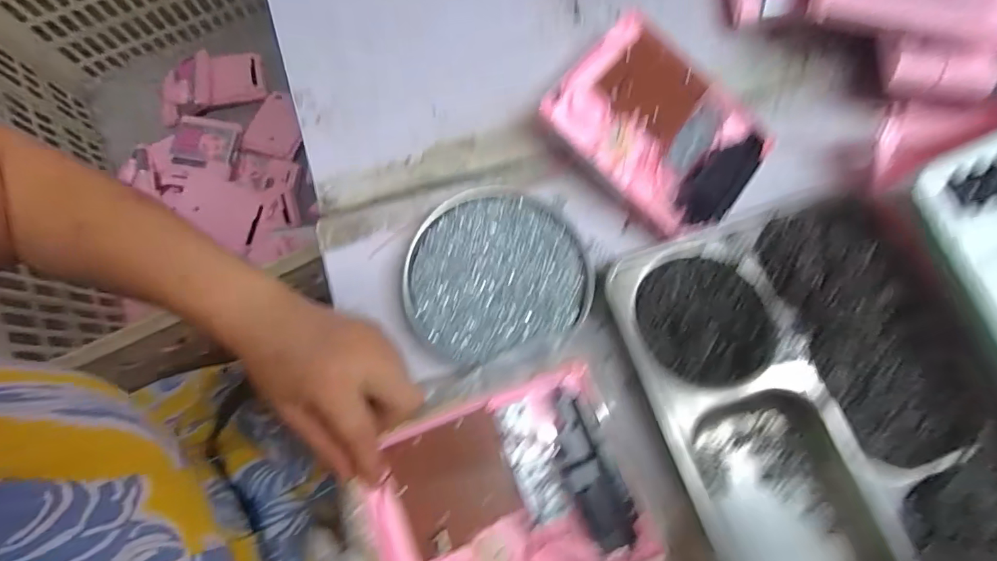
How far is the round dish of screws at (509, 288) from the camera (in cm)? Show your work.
Opposite edges: (401, 276), (593, 276)
True size ≈ 14.3 cm
Size in pixels = 593 - 401 = 192 px
Focal length ≈ 470 px
Distance = focal length * true size / size in pixels = 470 * 14.3 / 192 = 35.0 cm
